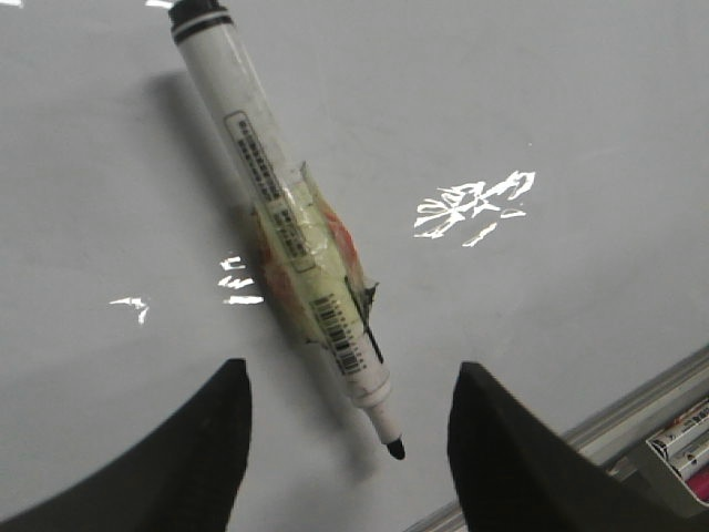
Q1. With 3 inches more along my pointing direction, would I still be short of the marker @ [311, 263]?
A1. no

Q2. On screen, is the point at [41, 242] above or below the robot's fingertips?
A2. above

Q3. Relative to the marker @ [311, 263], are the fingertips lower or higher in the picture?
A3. lower

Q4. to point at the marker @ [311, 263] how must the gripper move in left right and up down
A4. 0.4 inches to the left and 0.5 inches up

